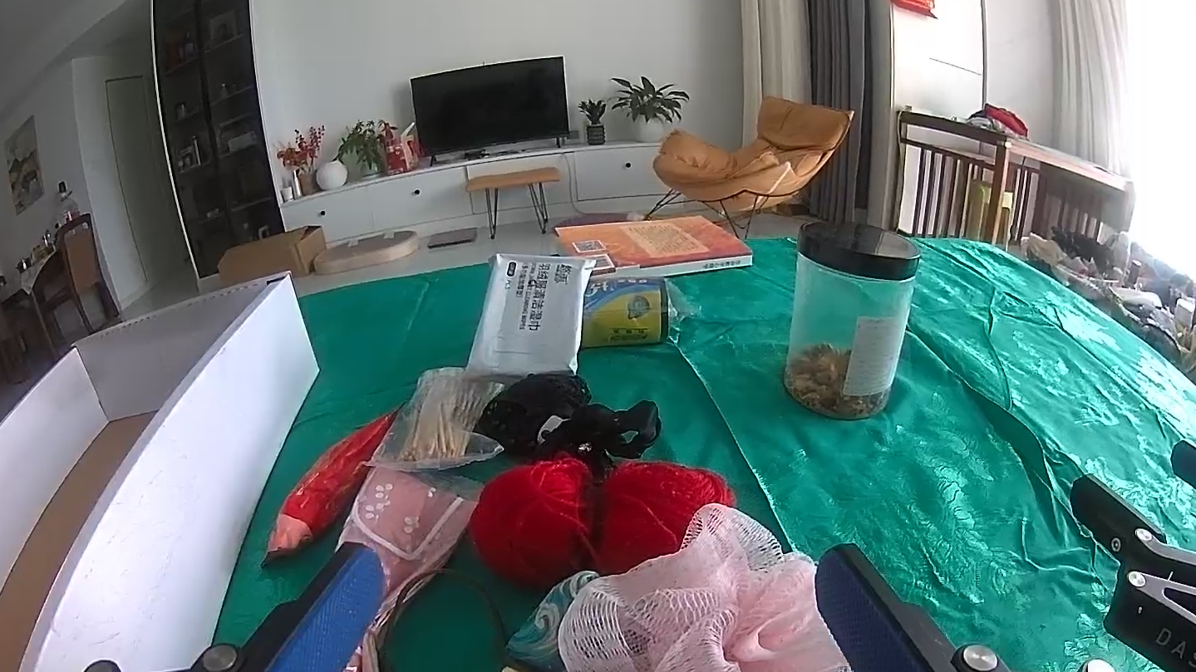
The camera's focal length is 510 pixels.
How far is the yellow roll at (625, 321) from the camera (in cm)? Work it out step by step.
Physical size ≈ 5.3 cm
Edges: (624, 279), (626, 345)
Size in the image = √((626 − 624)² + (345 − 279)²) = 66 px
Depth = focal length × physical size / size in the image = 510 × 5.3 / 66 = 41.0 cm
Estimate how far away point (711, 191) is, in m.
1.864
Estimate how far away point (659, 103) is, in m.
2.528
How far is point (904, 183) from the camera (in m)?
2.035
